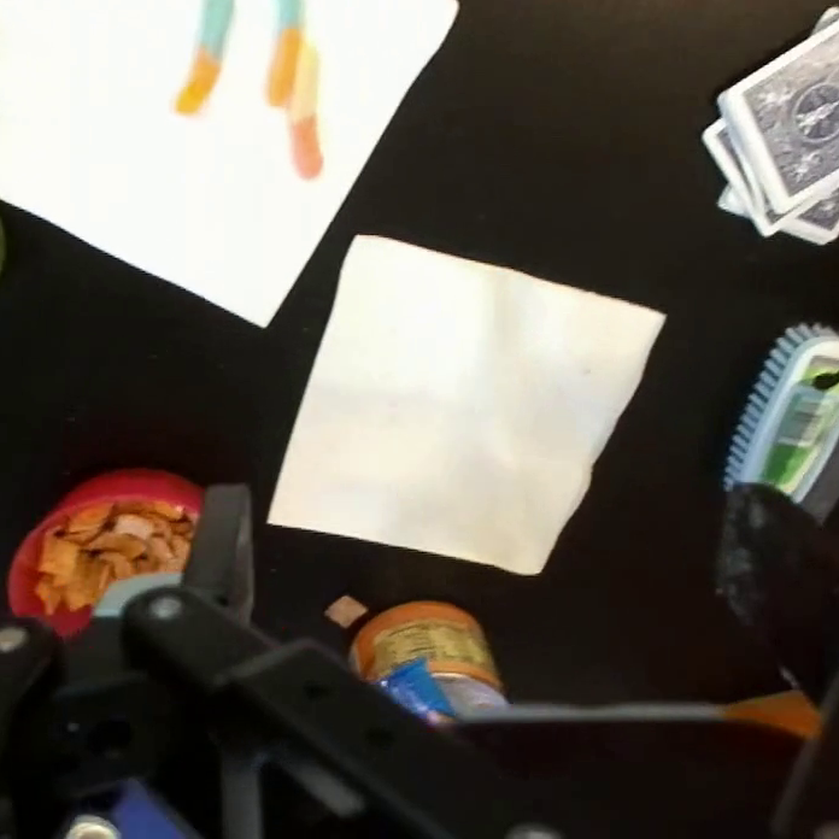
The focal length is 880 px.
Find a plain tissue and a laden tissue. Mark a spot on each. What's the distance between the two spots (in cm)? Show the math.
Plain tissue: at (465, 405), depth ≈ 46.4 cm
Laden tissue: at (187, 187), depth ≈ 39.6 cm
Gap in the image plane ≈ 16.7 cm
Depth gap = 46.4 − 39.6 = 6.8 cm
Total distance = √(gap in the image plane² + depth gap²) = √(16.7² + 6.8²) = 18.0 cm
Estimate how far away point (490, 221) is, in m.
0.417
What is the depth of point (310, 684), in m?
0.091
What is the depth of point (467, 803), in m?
0.072
